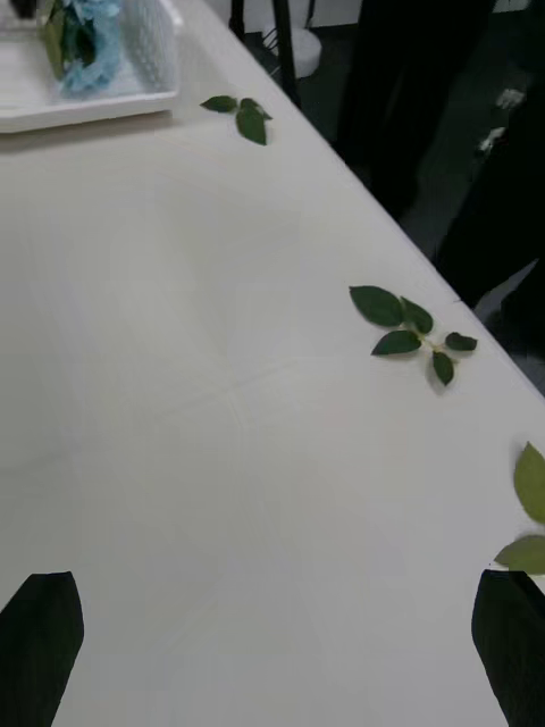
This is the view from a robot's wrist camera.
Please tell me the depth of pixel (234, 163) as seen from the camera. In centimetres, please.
It's 63.0 cm away.

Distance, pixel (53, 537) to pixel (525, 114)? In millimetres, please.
About 896 mm, straight-line.

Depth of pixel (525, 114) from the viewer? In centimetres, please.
Depth: 72.8 cm.

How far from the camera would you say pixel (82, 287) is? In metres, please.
I'd say 0.493 m.

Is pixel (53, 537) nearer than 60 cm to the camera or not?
yes

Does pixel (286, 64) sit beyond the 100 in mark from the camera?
no

